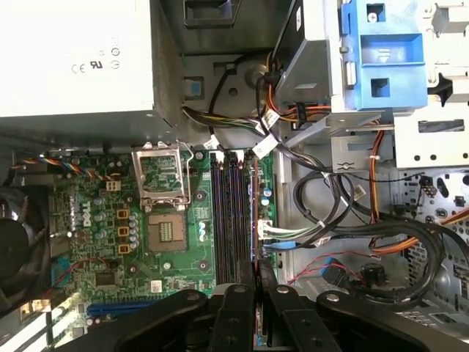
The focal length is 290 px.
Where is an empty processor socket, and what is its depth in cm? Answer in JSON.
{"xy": [163, 236], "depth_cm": 31.1}
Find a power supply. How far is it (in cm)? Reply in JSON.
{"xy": [74, 59], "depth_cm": 16.9}
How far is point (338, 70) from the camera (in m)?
0.168
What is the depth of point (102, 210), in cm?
31.0
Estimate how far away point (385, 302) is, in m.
0.235
